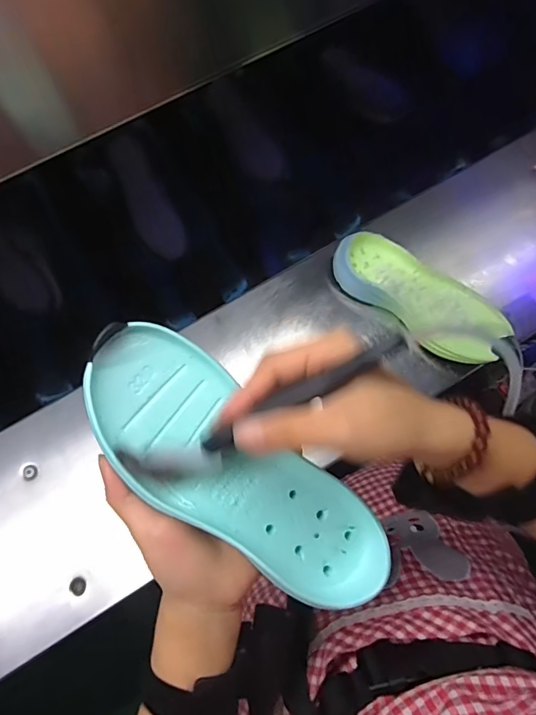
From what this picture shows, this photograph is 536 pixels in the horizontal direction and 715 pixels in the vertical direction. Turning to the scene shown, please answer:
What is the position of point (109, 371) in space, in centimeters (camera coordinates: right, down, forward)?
(-9.3, 0.8, 26.2)

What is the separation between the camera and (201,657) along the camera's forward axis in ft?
0.899

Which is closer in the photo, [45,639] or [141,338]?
[141,338]

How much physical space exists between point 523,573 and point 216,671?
32.3 centimetres

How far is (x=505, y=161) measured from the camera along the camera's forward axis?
628 mm

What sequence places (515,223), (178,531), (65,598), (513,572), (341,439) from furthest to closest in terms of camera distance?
(515,223)
(65,598)
(513,572)
(178,531)
(341,439)

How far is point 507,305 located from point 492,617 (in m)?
0.381

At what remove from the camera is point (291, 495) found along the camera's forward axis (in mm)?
289

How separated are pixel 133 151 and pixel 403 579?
2.020ft

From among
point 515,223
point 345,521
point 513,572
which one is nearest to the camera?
point 345,521

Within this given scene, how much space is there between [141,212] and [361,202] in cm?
34.2

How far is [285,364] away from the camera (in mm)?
233

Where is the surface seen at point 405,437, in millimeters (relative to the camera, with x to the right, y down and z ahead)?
(71, 41, 232)

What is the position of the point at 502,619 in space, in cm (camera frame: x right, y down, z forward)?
(18.5, 20.6, 35.5)

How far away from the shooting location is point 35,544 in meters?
0.504

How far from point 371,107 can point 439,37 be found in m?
0.248

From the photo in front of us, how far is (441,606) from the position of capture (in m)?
0.359

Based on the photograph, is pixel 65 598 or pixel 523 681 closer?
pixel 523 681

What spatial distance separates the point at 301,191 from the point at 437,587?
22.14 inches

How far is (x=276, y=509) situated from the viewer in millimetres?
285

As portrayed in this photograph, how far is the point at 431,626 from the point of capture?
34.2 cm

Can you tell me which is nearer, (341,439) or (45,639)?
(341,439)

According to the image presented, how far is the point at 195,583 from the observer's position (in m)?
0.269
